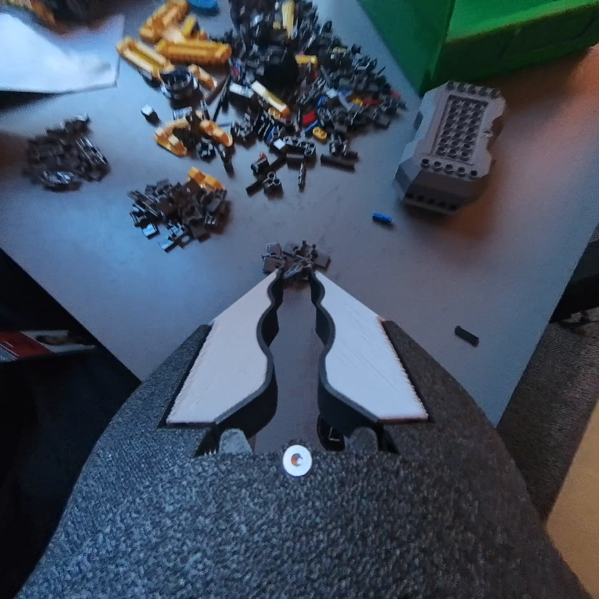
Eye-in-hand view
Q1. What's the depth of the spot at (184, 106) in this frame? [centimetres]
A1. 26.4

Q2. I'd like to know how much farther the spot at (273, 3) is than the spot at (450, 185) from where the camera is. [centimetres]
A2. 12.7

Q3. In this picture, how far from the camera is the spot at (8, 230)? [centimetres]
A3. 22.9

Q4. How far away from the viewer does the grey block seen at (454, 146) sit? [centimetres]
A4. 18.1

